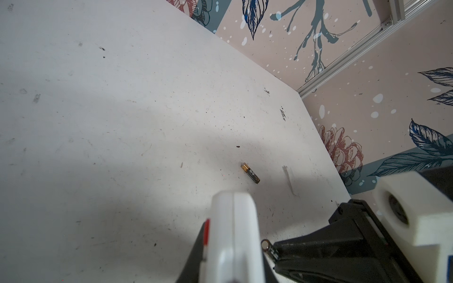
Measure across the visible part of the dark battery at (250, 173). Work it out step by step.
True size ≈ 4.4 cm
Opposite edges: (242, 163), (258, 182)
Size in pixels = √((258 - 242)² + (182 - 163)²) = 25 px
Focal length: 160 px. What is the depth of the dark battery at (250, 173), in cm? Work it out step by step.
Distance = focal length · true size / size in pixels = 160 · 4.4 / 25 = 28.2 cm
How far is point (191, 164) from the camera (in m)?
0.23
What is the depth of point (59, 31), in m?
0.20
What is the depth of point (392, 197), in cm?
11.5
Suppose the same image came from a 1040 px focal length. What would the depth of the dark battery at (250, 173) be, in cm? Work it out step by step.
Distance = focal length · true size / size in pixels = 1040 · 4.4 / 25 = 183.0 cm
